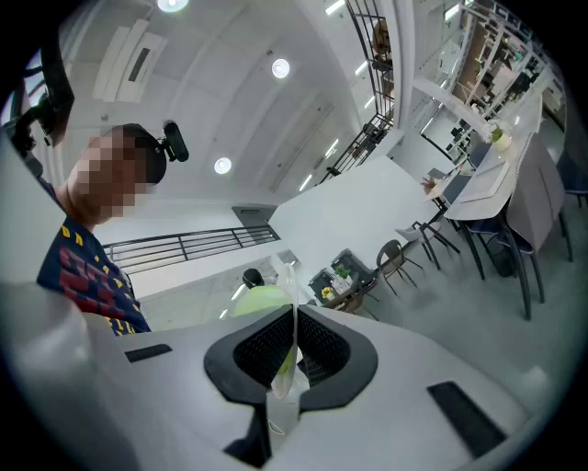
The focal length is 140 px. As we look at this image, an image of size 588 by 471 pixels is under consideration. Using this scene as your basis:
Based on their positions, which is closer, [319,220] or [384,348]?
[384,348]

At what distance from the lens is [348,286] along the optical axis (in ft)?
6.343

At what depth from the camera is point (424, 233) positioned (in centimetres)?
134.8

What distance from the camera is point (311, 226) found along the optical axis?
3.942 m

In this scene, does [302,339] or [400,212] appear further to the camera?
[400,212]

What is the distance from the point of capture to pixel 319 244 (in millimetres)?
3815

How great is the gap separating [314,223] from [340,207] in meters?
0.838

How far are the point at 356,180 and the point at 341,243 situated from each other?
169.2 cm

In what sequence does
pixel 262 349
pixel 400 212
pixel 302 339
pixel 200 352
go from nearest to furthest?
pixel 200 352 → pixel 262 349 → pixel 302 339 → pixel 400 212

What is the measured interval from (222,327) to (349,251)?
137.23 inches

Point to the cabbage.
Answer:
(259, 299)

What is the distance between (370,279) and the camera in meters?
2.817

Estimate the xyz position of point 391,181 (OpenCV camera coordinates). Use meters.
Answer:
(2.339, -1.386, 2.827)

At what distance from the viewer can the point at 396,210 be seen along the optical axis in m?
2.754

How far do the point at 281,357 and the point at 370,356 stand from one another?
71mm

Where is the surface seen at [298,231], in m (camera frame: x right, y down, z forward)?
(0.087, -0.227, 4.213)

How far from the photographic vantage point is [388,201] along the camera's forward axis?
2.861 metres

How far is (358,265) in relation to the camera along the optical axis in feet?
9.836
